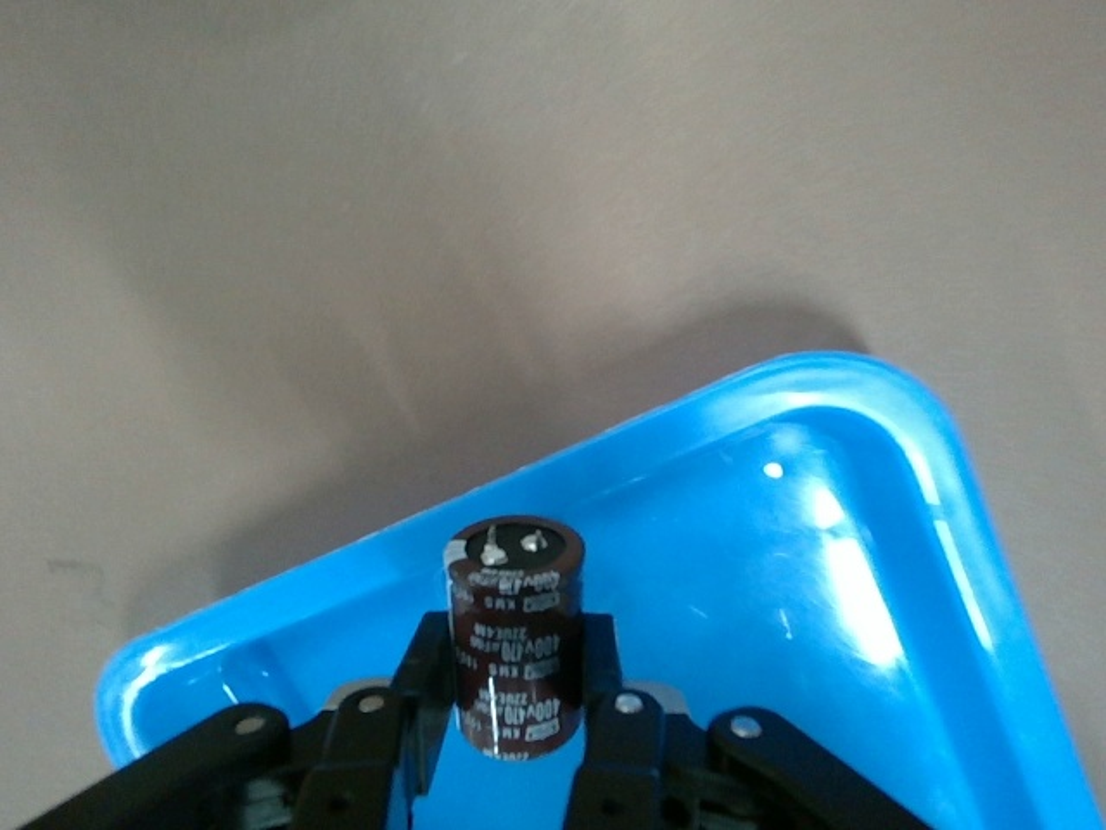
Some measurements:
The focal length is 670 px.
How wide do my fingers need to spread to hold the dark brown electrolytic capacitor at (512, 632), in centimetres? Roughly 2.7 centimetres
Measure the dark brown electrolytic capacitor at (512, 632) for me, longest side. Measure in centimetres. Roughly 5.1 centimetres
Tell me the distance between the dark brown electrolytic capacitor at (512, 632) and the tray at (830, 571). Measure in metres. Roughly 0.113 metres
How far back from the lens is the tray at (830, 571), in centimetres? Roughly 19.9 centimetres
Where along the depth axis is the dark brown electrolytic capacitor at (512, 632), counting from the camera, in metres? Roughly 0.130 metres
